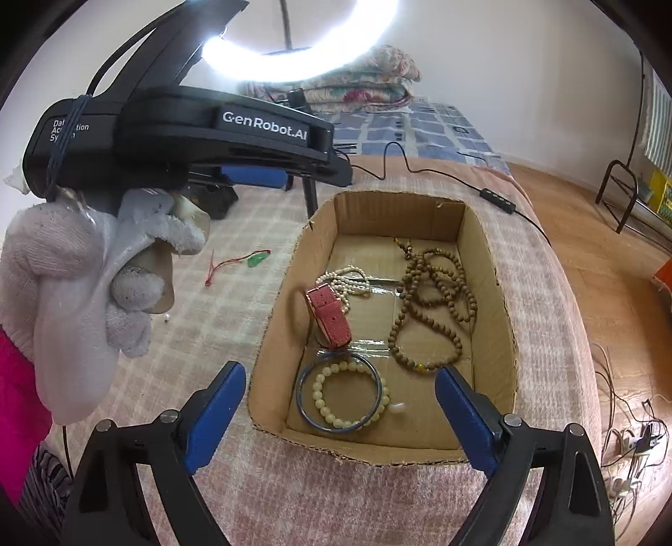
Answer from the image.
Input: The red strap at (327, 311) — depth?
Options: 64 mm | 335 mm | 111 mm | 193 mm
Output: 193 mm
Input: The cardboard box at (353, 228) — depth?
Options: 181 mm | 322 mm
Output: 322 mm
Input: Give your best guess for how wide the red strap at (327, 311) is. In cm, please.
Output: 2.1 cm
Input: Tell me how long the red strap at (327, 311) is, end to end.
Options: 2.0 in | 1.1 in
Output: 2.0 in
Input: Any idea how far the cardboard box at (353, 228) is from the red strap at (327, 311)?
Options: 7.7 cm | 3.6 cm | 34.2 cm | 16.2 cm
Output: 16.2 cm
